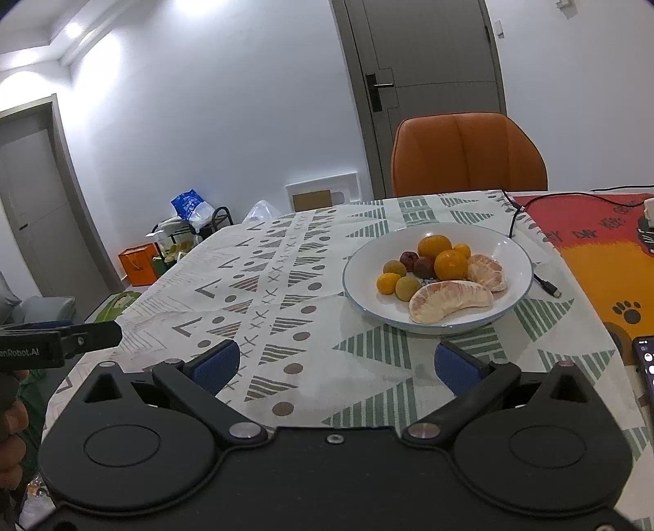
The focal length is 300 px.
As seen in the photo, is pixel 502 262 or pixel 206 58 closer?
pixel 502 262

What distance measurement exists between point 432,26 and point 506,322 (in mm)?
1775

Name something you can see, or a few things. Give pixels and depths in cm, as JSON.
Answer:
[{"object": "white bowl", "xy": [355, 261], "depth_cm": 36.1}, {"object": "worktop", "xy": [285, 286], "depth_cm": 41.4}]

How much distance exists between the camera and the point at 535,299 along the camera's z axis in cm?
27.7

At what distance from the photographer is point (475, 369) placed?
0.287 ft

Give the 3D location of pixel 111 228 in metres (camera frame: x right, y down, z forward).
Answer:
(-2.101, -0.382, 2.272)

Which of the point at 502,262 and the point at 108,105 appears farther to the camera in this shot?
the point at 108,105

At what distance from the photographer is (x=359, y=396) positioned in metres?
0.23

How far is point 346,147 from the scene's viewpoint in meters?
1.72

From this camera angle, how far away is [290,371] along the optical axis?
275mm

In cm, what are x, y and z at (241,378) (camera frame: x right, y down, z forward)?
(-9.2, 10.7, 27.6)

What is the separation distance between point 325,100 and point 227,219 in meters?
1.05

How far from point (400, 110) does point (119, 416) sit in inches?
71.74

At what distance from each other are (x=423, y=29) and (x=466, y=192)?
139.5cm

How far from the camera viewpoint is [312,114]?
163.9cm

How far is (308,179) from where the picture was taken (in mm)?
1848

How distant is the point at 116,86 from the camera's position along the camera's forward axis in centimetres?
160.0

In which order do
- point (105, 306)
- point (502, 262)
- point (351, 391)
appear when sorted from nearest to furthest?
1. point (351, 391)
2. point (502, 262)
3. point (105, 306)
